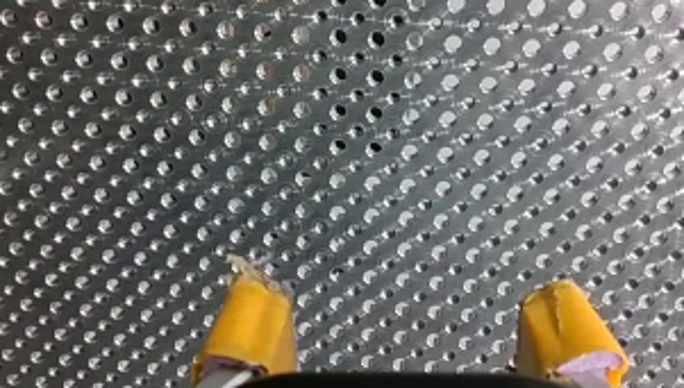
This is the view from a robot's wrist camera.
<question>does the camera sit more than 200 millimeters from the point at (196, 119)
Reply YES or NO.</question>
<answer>YES.</answer>
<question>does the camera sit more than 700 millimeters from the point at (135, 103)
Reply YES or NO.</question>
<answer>NO.</answer>
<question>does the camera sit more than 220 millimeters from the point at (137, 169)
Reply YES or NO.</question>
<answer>YES.</answer>
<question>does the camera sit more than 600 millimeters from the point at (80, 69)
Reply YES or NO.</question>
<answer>NO.</answer>
